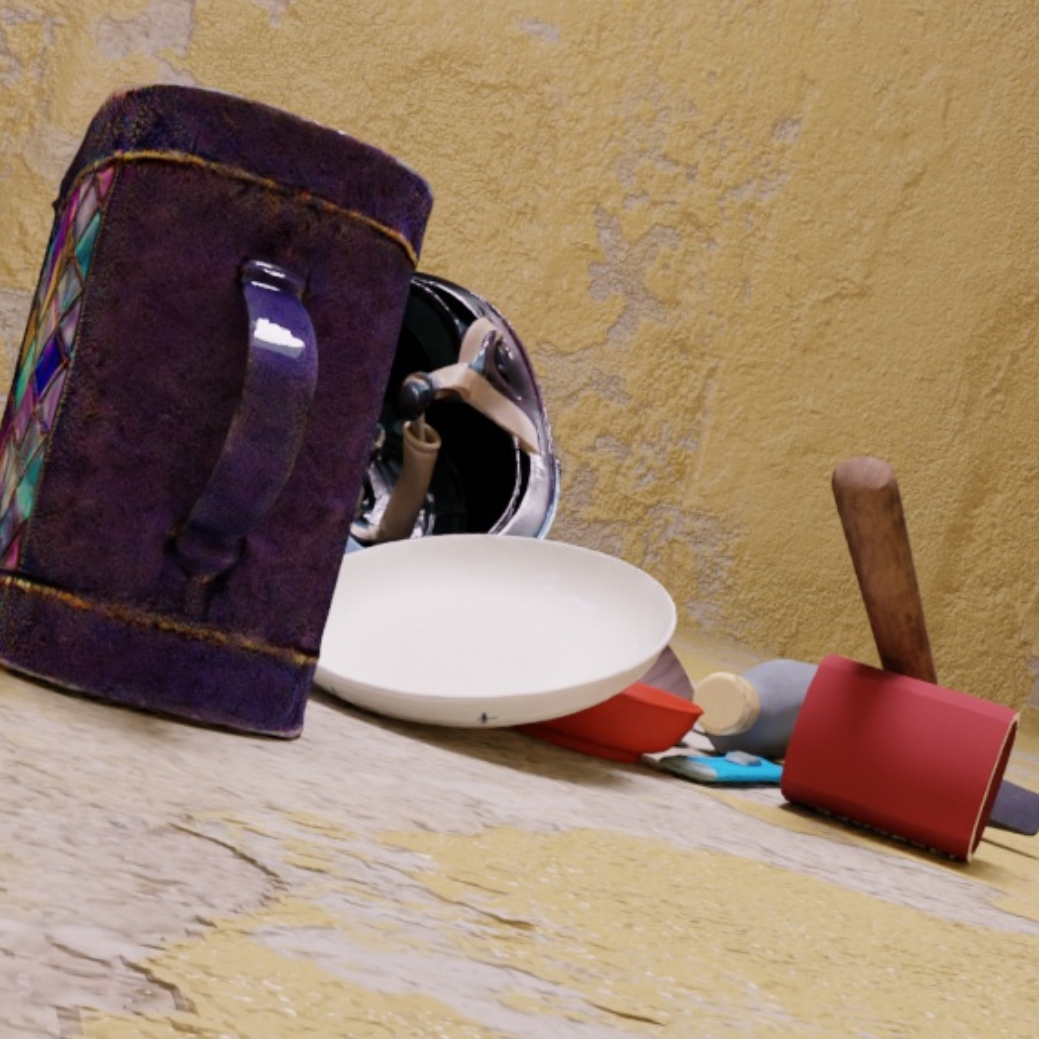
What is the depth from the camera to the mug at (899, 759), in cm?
85.7
